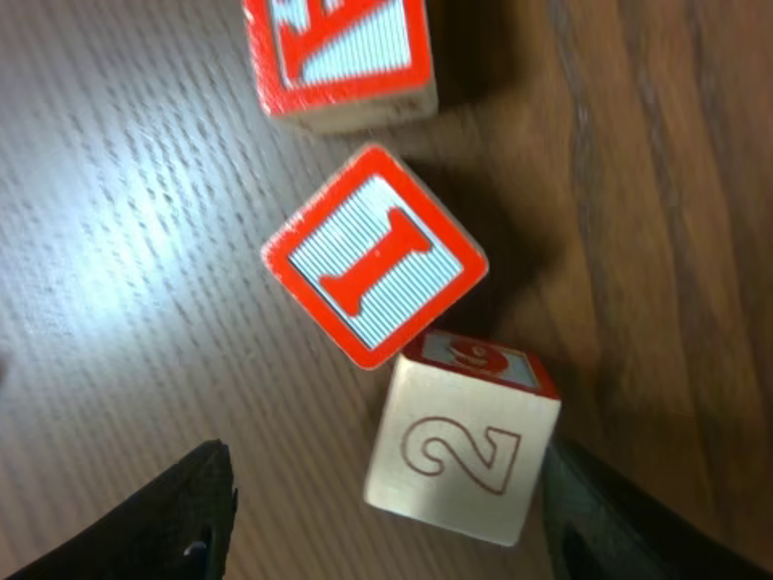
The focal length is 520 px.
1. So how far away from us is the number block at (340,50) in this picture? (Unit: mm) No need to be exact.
87 millimetres
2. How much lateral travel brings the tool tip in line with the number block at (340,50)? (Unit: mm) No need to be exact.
Left: 7 millimetres
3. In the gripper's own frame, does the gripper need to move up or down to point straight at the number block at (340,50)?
Up
